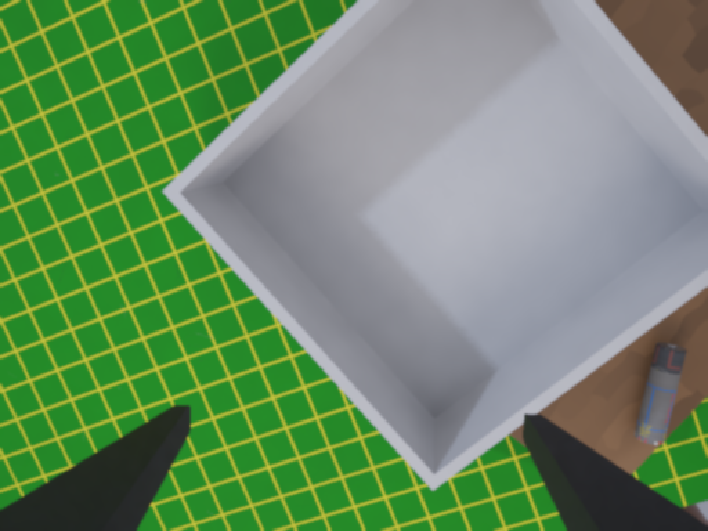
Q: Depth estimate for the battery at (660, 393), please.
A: 442 millimetres
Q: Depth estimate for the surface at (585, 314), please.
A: 433 millimetres
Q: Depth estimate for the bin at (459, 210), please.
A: 450 millimetres
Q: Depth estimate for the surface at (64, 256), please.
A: 492 millimetres
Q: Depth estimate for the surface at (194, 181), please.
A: 392 millimetres
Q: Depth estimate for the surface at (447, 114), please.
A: 439 millimetres
